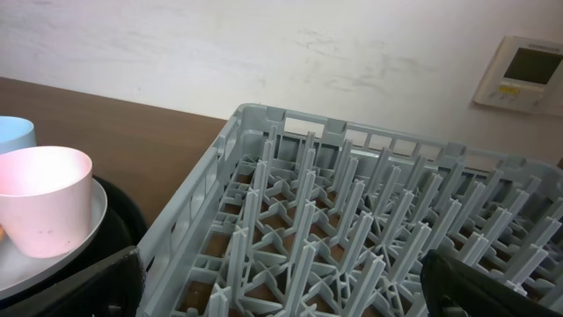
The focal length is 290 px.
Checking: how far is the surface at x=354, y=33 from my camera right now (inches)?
20.8in.
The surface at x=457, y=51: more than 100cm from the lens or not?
No.
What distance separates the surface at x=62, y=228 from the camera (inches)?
10.1in.
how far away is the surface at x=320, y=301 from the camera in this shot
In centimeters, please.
26.1cm.
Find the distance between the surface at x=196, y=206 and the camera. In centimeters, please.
26.7cm.
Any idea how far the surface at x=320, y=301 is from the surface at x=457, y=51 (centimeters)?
51.1cm.
